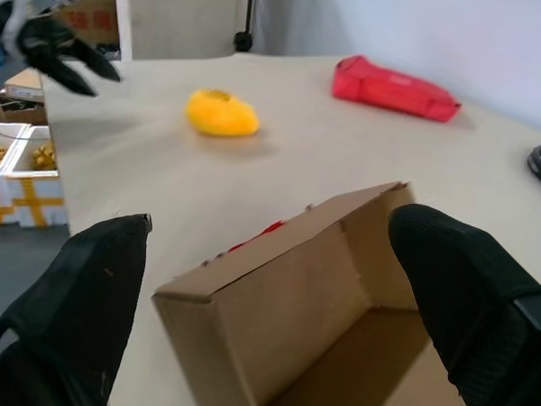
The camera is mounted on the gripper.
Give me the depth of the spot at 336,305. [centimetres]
24.0 centimetres
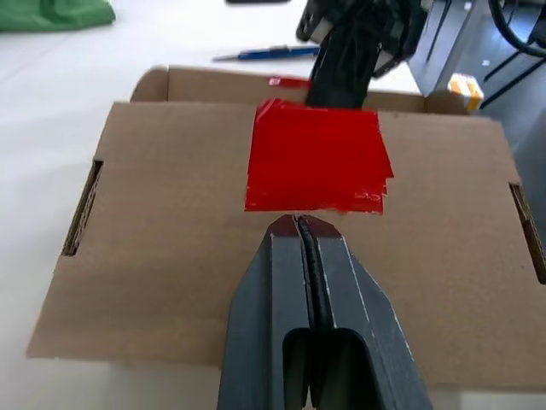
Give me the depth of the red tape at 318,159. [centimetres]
12.3 centimetres
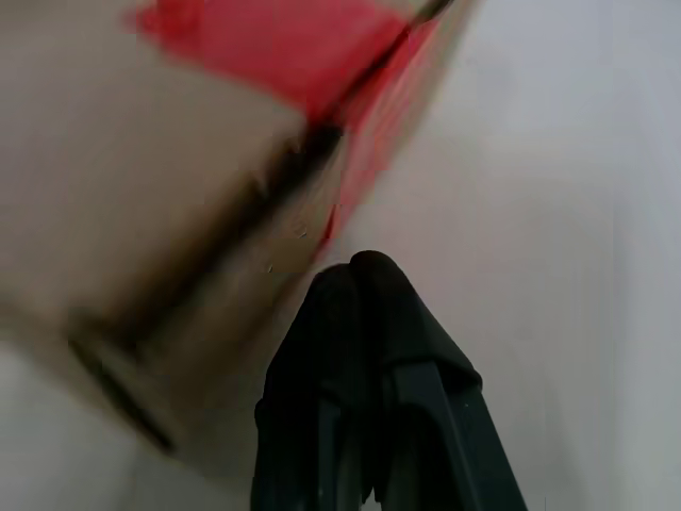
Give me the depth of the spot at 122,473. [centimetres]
8.7 centimetres
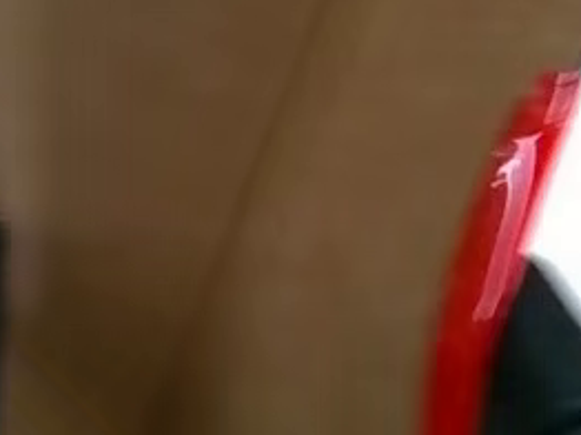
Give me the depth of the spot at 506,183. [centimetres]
7.6 centimetres
